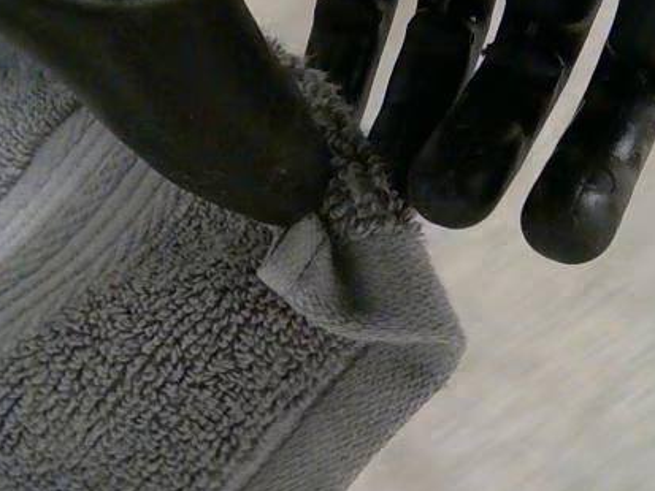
- Depth estimate for the point at (570,304), please. Roughly is fine. Use a full sentence.
- In this image, the depth of the point at (570,304) is roughly 50 centimeters.
- Using depth, how far is the point at (497,255) from the point at (532,323)? Roughly is fine. Use a full sentence.
- The Euclidean distance from the point at (497,255) to the point at (532,323) measures 6 centimeters.
- what is distance of the point at (620,268) to the camera
Roughly is fine. Use a full sentence.
- The point at (620,268) has a depth from the camera of 49 centimeters.
- What depth would a depth sensor at the camera report for the point at (514,442)? Roughly is fine. Use a full sentence.
- The distance from the camera to the point at (514,442) is 50 centimeters.
- Give me the range from the camera to the point at (467,360). Roughly is fine. Use a full sentence.
- The z-distance from the camera to the point at (467,360) is 52 centimeters.
- Let me know whether the point at (497,255) is farther from the camera than 100 centimeters. True or false?
- False.
- Range to the point at (532,323)? Roughly is fine. Use a full sentence.
- From where the picture was taken, the point at (532,323) is about 50 centimeters away.
- How far does the point at (639,407) lie from the point of view of this shot? Roughly is fine. Use a full sentence.
- The distance from the camera to the point at (639,407) is 47 centimeters.
